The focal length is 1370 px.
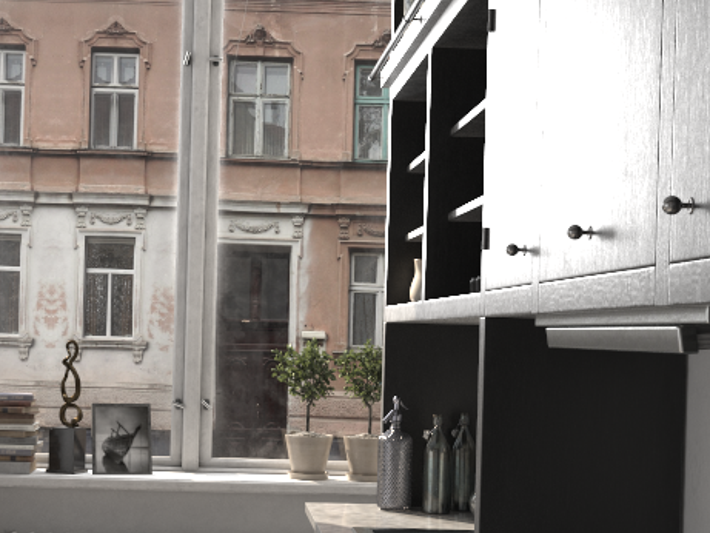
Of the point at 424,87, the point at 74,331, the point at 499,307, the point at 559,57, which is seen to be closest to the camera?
the point at 559,57

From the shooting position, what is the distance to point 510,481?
8.95ft

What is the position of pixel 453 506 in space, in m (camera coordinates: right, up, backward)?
(0.30, -0.74, -4.23)

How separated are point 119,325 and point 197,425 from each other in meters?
0.48

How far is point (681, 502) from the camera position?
2.78 meters

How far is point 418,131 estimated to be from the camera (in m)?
4.37

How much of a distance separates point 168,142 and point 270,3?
0.65 m

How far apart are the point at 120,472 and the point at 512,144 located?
280cm

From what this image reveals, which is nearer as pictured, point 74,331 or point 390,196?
point 390,196

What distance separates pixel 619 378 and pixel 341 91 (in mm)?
2712

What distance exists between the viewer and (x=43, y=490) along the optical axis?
4.84m

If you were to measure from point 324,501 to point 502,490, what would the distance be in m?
2.29

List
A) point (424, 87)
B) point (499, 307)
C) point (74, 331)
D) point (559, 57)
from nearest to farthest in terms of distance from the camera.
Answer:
point (559, 57) < point (499, 307) < point (424, 87) < point (74, 331)

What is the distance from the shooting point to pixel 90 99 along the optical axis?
16.9ft

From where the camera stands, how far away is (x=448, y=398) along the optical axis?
4.34 m

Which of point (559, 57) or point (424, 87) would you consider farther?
point (424, 87)

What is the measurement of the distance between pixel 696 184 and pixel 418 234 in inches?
99.0

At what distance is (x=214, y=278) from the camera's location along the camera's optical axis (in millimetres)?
5156

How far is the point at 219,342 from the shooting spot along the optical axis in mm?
5161

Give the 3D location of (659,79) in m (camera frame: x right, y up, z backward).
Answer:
(0.37, 0.23, -1.71)

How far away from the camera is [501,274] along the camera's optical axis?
259 cm

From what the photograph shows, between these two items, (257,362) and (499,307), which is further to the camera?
(257,362)

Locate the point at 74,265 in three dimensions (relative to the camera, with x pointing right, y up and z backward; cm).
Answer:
(-106, 0, -512)
